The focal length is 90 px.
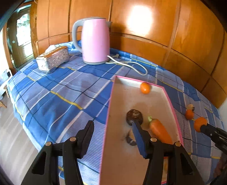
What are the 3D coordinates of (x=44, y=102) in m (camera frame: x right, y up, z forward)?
(-0.221, -0.011, 0.217)

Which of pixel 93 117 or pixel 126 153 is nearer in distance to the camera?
pixel 126 153

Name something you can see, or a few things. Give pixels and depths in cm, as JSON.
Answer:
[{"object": "dark round fruit", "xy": [134, 116], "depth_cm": 19.3}, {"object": "carrot", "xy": [160, 131], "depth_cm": 16.9}, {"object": "blue checked cloth", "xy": [59, 91], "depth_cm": 25.9}, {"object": "small orange", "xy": [144, 88], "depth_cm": 27.3}, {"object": "pink-rimmed tray", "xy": [109, 108], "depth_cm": 18.9}, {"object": "pink kettle", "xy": [95, 41], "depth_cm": 32.9}]

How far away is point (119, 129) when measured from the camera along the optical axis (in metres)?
0.189

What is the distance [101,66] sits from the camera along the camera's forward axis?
40.1cm

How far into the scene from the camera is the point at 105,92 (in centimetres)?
27.2

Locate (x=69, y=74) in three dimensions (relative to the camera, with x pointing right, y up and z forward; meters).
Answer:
(-0.188, 0.109, 0.338)

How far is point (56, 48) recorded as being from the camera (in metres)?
0.348

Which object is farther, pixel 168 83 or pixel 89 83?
pixel 168 83

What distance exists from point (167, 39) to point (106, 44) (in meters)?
0.355

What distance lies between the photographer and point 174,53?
37.7cm

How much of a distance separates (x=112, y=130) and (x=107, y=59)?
0.364m

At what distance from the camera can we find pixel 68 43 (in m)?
0.567

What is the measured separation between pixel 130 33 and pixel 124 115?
0.482m

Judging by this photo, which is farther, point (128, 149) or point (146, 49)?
point (146, 49)

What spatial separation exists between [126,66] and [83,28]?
0.954 feet

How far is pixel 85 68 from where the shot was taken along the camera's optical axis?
37.3 cm

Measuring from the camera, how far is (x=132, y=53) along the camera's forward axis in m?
0.493
